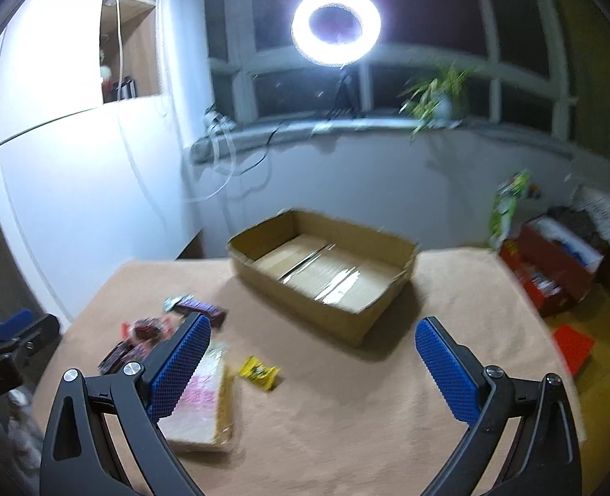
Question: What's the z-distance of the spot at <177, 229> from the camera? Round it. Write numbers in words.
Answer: Seventy-six centimetres

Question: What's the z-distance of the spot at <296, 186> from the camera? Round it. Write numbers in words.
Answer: Seventy-nine centimetres

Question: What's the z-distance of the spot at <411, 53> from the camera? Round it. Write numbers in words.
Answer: One hundred three centimetres

